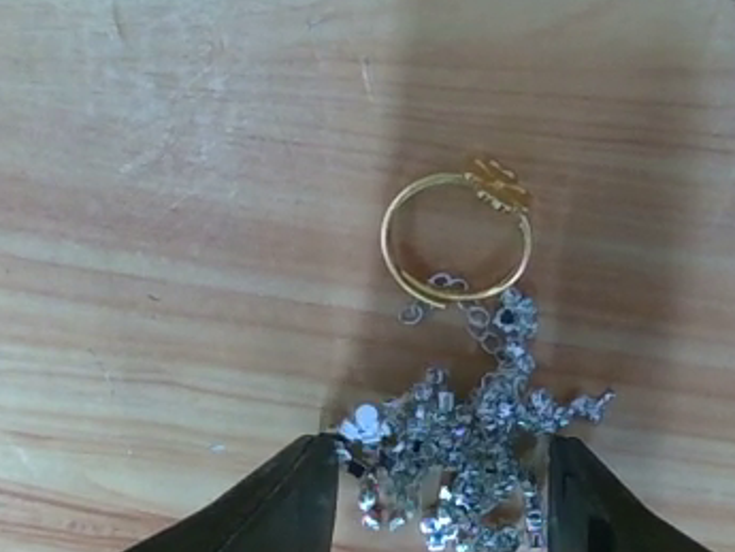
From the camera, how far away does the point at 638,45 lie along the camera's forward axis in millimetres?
119

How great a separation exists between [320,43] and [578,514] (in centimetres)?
7.0

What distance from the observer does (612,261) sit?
0.132 metres

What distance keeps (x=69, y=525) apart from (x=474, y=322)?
0.085 meters

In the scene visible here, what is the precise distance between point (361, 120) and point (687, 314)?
2.20 inches

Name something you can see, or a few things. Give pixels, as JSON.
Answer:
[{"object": "gold ring", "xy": [397, 241]}]

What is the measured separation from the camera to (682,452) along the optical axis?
5.68 inches

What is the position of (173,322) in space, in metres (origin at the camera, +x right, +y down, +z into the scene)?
(-0.030, 0.008, 0.148)

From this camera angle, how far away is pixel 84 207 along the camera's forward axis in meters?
0.141

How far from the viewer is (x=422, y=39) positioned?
0.123m

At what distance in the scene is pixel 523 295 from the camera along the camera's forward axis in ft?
0.447

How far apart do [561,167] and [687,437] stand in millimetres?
51

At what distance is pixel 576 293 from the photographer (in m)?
0.135

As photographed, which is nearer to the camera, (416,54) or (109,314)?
(416,54)

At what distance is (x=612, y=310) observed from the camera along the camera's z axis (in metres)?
0.135

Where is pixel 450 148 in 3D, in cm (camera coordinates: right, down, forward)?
(1.2, -1.8, 12.9)

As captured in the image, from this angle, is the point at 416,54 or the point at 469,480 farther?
the point at 469,480
